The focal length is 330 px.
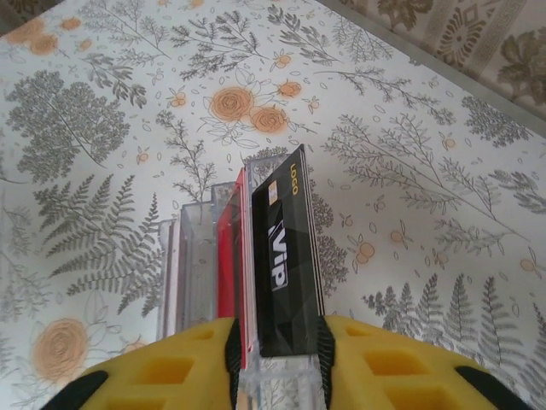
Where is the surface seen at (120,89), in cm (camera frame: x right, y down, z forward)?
(-15.5, -11.5, 33.0)

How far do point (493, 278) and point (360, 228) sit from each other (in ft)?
0.314

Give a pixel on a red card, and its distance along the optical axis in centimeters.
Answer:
(229, 260), 17.5 centimeters

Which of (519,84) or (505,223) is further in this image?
(519,84)

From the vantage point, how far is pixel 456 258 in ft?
0.772

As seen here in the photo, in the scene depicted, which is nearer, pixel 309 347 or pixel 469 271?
pixel 309 347

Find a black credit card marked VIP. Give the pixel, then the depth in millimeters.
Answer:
(281,265), 149 millimeters

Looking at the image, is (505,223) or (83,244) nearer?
(505,223)

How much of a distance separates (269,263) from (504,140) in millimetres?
236

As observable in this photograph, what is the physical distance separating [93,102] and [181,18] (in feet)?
0.447

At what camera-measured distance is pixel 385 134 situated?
28.2cm

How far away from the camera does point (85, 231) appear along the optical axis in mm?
270

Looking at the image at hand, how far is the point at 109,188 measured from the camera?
284mm

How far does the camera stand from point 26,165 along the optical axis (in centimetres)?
30.2

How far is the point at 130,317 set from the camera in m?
0.238

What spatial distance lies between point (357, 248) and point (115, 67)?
304 millimetres

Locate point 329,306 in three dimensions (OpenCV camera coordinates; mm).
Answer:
(37, 70, 230)

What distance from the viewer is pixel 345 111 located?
295mm

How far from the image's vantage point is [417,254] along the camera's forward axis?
0.239 m
